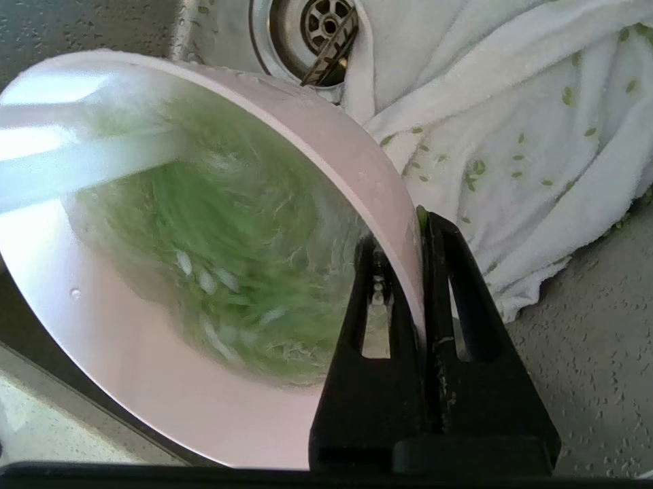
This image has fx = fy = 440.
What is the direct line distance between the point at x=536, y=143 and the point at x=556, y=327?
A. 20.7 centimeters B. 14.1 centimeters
B
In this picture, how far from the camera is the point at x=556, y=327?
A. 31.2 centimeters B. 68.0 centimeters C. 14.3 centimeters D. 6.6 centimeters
A
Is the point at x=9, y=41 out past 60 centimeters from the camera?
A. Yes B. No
B
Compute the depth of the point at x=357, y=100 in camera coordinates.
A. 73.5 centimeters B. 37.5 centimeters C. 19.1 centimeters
B
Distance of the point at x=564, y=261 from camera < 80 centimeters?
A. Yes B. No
A
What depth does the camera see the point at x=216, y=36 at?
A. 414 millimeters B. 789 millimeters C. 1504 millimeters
A
